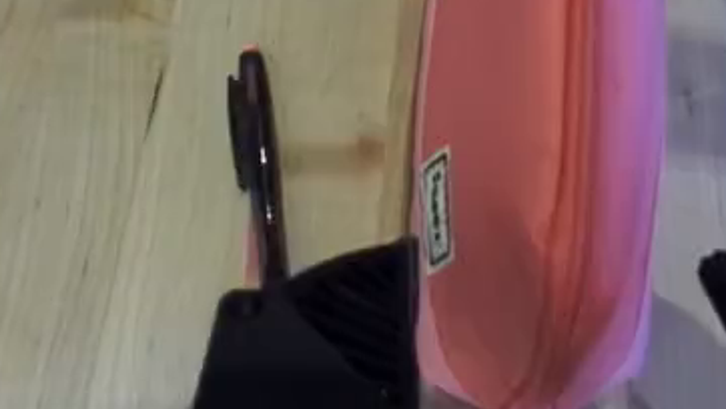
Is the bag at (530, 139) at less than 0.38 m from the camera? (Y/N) Y.
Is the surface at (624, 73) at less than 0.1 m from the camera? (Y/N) N.
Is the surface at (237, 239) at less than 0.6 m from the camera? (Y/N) Y.
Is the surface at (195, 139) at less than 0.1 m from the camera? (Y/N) N.
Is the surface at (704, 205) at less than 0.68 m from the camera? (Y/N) Y.
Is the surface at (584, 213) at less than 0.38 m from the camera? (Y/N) Y.
